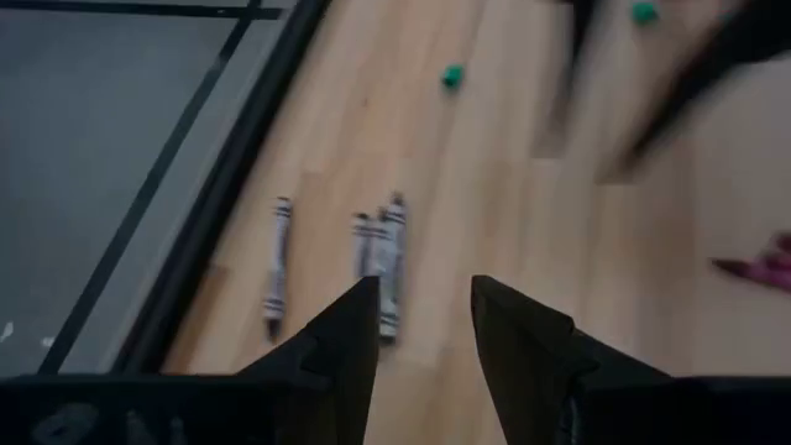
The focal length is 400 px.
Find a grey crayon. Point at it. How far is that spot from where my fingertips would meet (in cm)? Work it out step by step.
Where the fingertips would meet: pixel (435, 296), depth ≈ 11.0 cm
Grey crayon: pixel (276, 297), depth ≈ 23.2 cm
Forward = object depth − fingertip depth = 23.2 − 11.0 = 12.2 cm
Right of the fingertips ≈ -8.1 cm
Down from the fingertips ≈ 2.2 cm
Distance = √(forward² + right² + down²) = √(12.2² + (-8.1)² + 2.2²) = 14.8 cm
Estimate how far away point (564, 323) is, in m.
0.08
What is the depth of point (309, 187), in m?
0.27
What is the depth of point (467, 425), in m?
0.19
